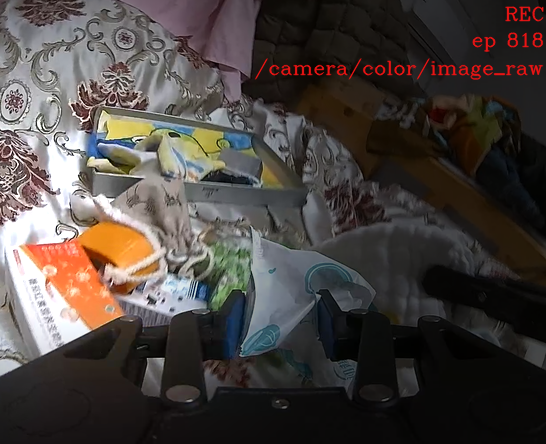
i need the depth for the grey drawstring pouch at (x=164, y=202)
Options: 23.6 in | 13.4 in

13.4 in

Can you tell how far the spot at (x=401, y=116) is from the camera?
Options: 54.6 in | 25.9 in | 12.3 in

25.9 in

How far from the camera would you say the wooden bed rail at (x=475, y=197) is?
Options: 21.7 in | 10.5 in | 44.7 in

21.7 in

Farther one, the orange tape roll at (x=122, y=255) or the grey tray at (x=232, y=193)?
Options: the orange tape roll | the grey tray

the grey tray

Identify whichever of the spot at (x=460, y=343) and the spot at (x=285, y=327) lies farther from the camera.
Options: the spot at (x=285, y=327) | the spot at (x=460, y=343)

the spot at (x=285, y=327)

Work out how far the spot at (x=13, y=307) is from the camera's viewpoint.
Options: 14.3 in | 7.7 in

7.7 in

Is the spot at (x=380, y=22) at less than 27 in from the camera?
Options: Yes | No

No

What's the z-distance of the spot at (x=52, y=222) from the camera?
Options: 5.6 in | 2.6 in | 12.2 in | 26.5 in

12.2 in

